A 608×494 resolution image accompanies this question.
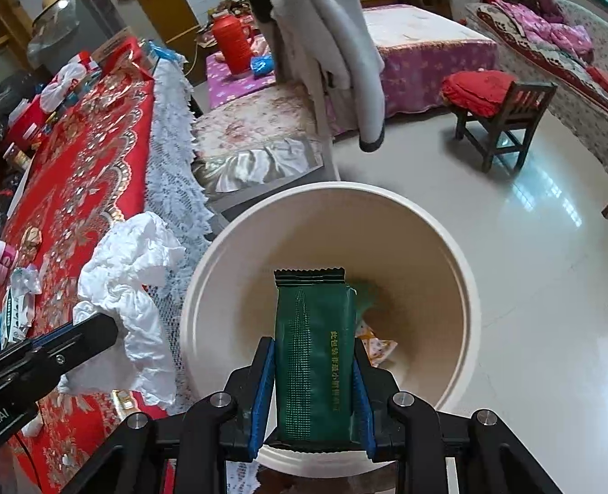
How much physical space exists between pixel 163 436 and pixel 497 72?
149.3cm

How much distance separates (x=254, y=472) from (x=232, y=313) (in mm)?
204

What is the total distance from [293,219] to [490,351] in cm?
85.4

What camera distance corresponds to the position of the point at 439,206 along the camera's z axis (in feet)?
3.418

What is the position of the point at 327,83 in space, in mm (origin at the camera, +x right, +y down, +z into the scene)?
(51, -365, 544)

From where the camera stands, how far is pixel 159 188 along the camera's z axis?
386mm

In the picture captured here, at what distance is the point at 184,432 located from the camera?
58 mm

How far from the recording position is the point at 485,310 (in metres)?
0.811

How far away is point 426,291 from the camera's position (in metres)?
0.286

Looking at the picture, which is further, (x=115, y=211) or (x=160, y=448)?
(x=115, y=211)

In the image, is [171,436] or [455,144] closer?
[171,436]

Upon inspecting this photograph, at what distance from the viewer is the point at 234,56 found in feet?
3.241

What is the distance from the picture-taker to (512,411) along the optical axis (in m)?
0.612

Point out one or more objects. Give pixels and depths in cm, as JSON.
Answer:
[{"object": "red cushion", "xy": [498, 104], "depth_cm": 77.3}, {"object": "tissue", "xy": [131, 290], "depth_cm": 12.5}, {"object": "dark green snack wrapper", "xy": [314, 358], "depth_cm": 10.1}, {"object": "pale coat", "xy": [330, 45], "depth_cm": 43.1}]

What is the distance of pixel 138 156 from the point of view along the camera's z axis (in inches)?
14.51

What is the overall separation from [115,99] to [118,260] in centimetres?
71.3

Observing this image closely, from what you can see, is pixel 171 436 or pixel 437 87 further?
pixel 437 87

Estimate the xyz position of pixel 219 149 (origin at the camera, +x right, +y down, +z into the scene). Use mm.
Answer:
(-244, -287, 755)
